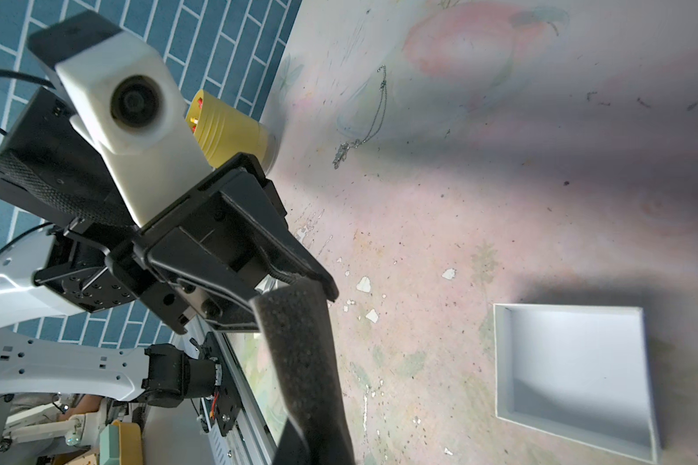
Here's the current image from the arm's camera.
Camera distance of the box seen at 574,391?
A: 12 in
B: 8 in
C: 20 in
B: 8 in
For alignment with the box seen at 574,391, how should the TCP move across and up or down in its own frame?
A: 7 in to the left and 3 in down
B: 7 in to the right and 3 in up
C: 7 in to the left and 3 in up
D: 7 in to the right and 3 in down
D: 7 in to the right and 3 in down
